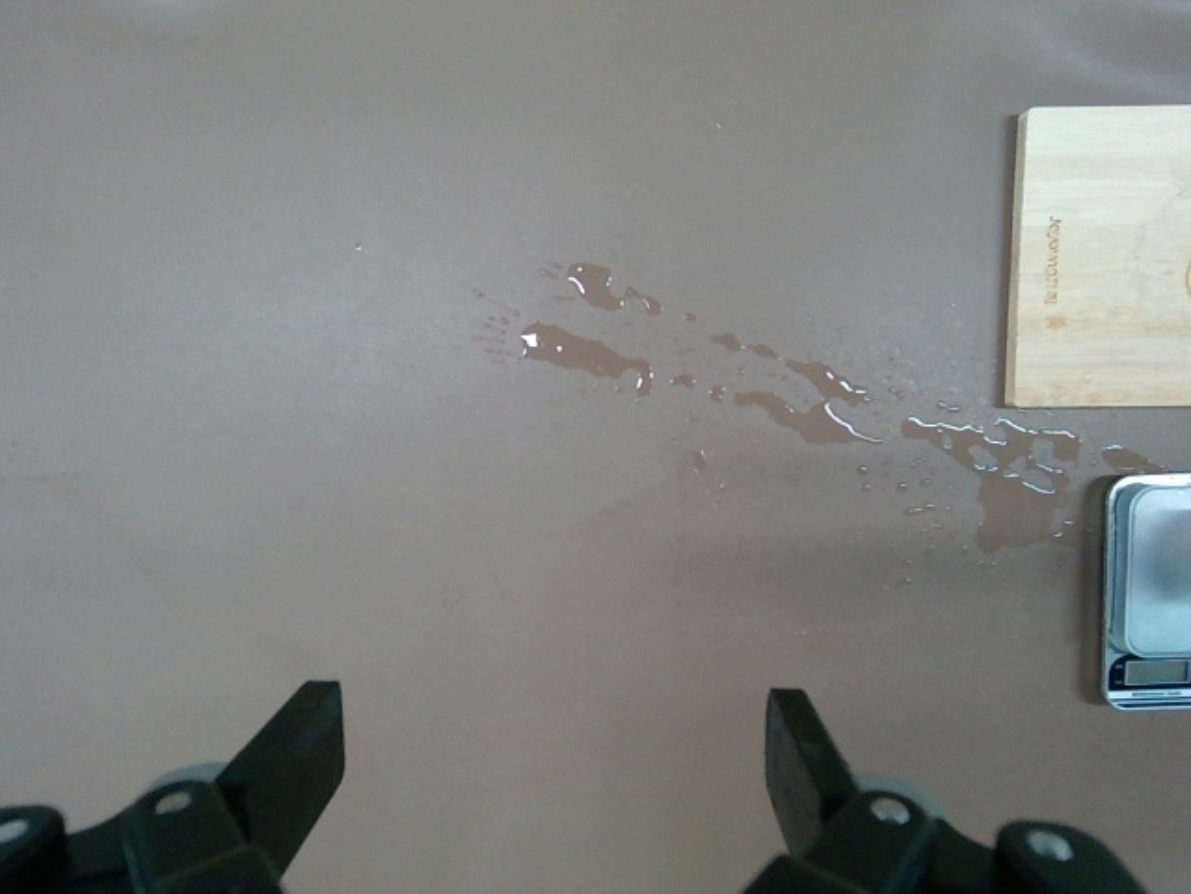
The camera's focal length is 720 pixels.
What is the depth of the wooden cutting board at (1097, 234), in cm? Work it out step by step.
Physical size ~ 23.9 cm
Endpoints: (1097, 108), (1097, 405)
Size in pixels = 405 - 108 = 297 px
Distance = focal length * physical size / size in pixels = 720 * 23.9 / 297 = 57.9 cm
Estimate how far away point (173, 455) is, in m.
0.622
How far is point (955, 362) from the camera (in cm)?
60.7
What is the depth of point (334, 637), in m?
0.637
